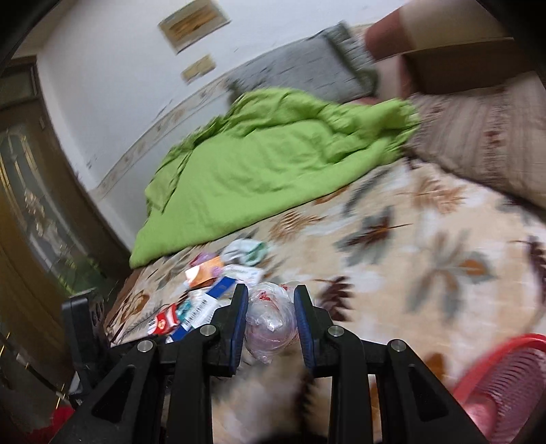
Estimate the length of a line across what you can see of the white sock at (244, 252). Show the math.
Actual span: about 10.1 cm
Edges: (222, 250), (266, 254)
Span in pixels = sqrt((266 - 222)^2 + (254 - 250)^2) = 44 px
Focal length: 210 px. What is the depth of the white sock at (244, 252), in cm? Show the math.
Distance = focal length * actual span / span in pixels = 210 * 10.1 / 44 = 48.2 cm
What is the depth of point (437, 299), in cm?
19.2
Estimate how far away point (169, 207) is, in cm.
76.1
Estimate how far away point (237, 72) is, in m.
0.712
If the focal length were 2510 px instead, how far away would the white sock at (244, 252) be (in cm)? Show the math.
Distance = focal length * actual span / span in pixels = 2510 * 10.1 / 44 = 576.2 cm
